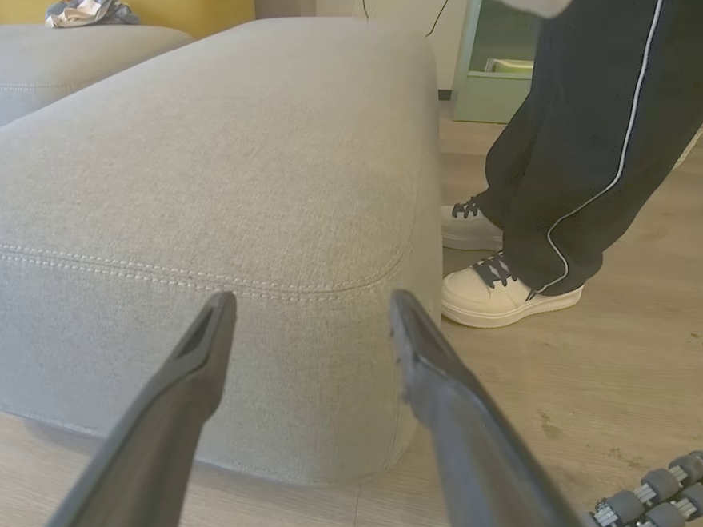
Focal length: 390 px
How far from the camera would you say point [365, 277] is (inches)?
About 11.2 in.

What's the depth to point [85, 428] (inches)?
It's about 15.4 in away.

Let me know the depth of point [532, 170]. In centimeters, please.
The camera is 60.4 cm from point [532, 170].

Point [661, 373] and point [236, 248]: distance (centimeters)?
My estimate is 71.8 cm.

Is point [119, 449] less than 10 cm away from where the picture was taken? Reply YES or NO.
YES

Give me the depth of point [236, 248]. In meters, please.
Looks like 0.278 m.

